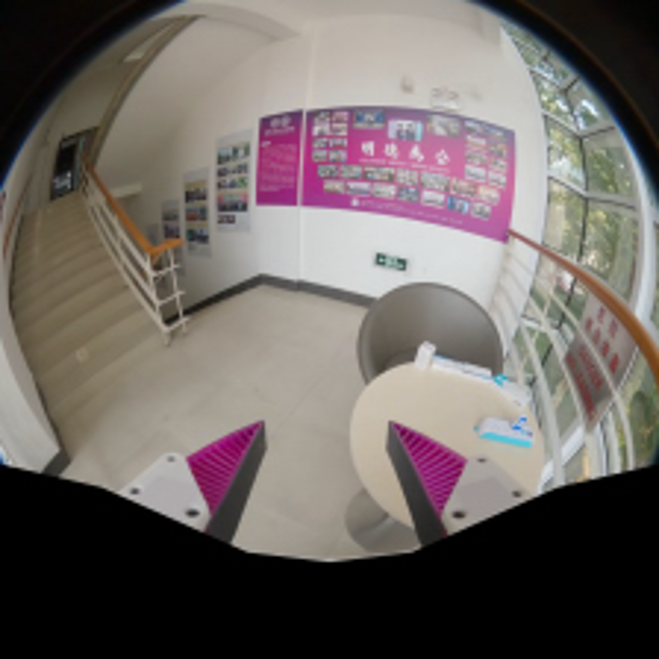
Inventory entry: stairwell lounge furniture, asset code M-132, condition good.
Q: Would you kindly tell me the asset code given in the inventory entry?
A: M-132
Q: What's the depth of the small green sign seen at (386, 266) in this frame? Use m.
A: 2.58
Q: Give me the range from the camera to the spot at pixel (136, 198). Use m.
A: 3.85
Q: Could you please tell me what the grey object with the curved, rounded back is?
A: A chair
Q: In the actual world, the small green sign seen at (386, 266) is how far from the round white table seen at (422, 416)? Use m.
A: 2.17
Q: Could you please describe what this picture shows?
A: A gripper's two jaws are seen in a bright stair landing with a round table, a grey chair, stairs with a railing, tall windows and posters on white walls.
